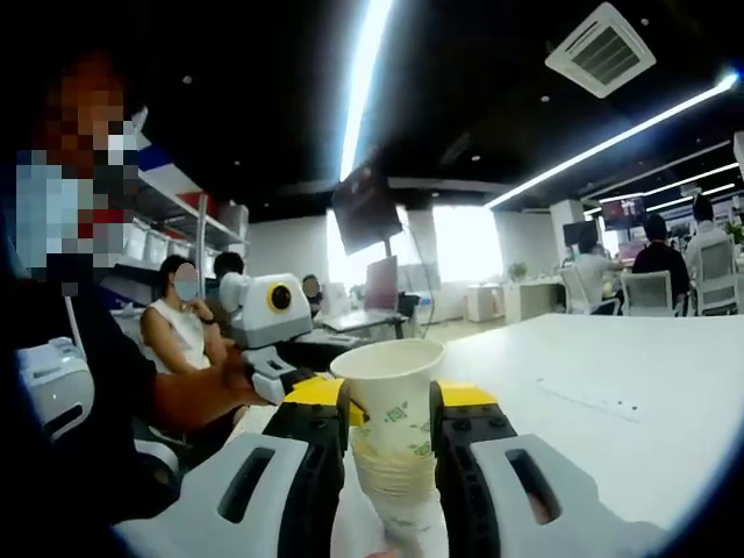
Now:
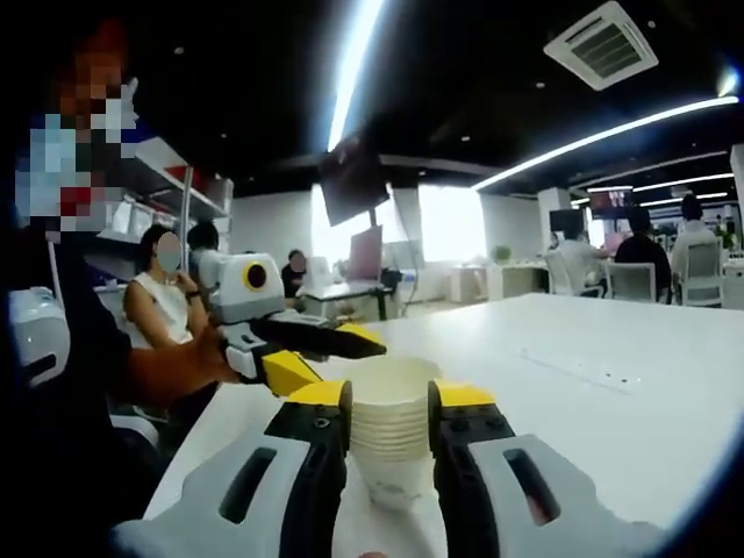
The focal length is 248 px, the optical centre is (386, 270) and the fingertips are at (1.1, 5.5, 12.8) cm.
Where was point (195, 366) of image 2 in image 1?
[220, 392]
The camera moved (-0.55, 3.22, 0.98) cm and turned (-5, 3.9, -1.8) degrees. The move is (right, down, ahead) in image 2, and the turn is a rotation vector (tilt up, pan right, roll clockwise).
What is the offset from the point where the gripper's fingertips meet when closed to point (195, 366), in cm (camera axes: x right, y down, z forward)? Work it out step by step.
In image 1: (220, 392)
Lens distortion: too large to triangulate
Estimated depth ~ 21.6 cm
Right of the camera ~ -23.1 cm
Down from the camera ~ 11.7 cm
From the fingertips = (right, down, depth) - fingertips = (-23.1, 11.7, 21.6) - (1.1, 5.5, 12.8) = (-24.2, 6.2, 8.8) cm
Would closing now pinch that exact spot? no
